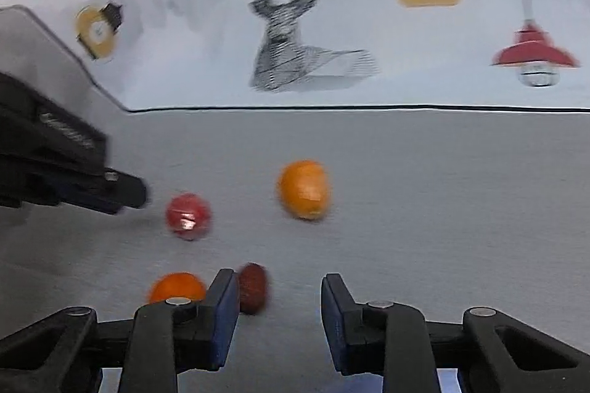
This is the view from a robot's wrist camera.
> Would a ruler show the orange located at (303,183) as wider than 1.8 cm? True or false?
True
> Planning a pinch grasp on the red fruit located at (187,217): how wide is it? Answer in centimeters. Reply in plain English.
The width across the red fruit located at (187,217) works out to 3.2 cm.
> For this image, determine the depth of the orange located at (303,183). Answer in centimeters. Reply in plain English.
The estimated depth of the orange located at (303,183) from the camera is 30.2 cm.
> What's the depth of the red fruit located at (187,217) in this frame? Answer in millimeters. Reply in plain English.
Measured from the camera, the red fruit located at (187,217) is 309 mm away.
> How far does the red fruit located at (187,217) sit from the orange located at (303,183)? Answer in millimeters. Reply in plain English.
Going straight from the orange located at (303,183) to the red fruit located at (187,217) covers 82 mm.
